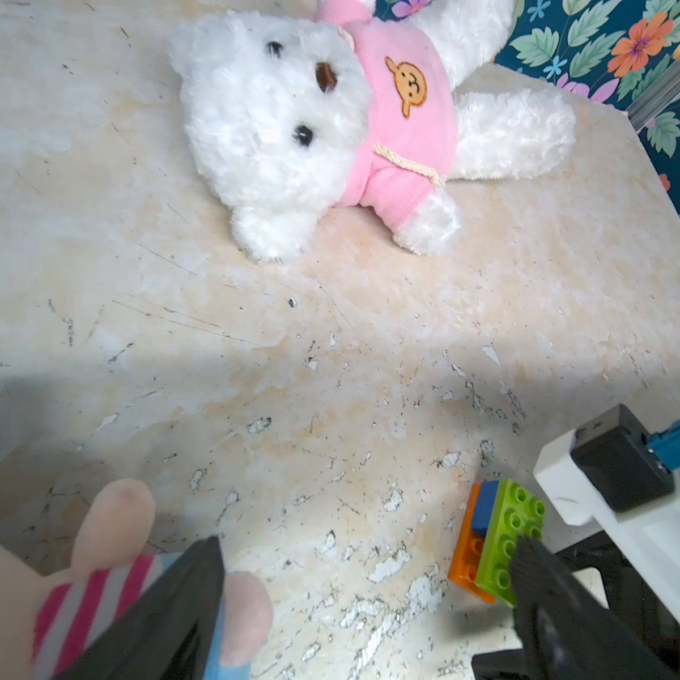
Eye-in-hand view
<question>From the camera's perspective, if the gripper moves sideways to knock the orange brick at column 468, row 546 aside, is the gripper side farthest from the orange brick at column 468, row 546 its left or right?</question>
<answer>left</answer>
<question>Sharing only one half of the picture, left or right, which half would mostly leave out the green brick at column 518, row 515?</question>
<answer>left</answer>
